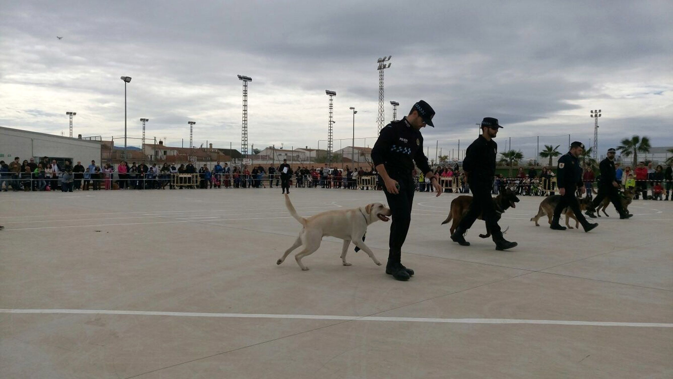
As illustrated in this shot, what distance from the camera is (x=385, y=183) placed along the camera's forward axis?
5273 millimetres

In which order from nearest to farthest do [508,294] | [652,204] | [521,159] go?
[508,294] < [652,204] < [521,159]

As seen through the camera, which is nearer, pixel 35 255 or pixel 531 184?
pixel 35 255

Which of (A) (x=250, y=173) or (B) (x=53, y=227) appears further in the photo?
(A) (x=250, y=173)

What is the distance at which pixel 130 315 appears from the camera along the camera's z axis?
401 centimetres

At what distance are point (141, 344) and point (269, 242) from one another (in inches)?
176

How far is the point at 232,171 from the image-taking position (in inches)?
1446

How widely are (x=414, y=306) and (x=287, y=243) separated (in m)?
3.72

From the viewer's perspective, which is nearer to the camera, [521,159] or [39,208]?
[39,208]

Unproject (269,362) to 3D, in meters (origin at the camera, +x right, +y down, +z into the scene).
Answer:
(-0.40, 1.04, 3.06)

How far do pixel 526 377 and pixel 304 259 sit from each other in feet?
13.0

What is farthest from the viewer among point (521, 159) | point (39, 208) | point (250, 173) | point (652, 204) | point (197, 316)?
point (521, 159)

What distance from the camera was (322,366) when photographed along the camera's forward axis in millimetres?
3018

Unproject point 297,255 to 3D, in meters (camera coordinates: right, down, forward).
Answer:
(-0.43, 0.74, 5.69)

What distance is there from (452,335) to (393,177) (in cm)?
231

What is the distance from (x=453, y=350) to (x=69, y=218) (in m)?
10.4

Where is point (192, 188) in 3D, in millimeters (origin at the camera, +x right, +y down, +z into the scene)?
(-8634, -60, 30438)

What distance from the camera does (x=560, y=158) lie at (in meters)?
9.53

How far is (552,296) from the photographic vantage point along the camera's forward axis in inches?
183

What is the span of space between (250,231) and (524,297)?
5.64 meters

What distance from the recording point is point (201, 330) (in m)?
3.66

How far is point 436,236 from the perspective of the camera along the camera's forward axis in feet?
29.4

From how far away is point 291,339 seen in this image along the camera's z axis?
3.46 meters
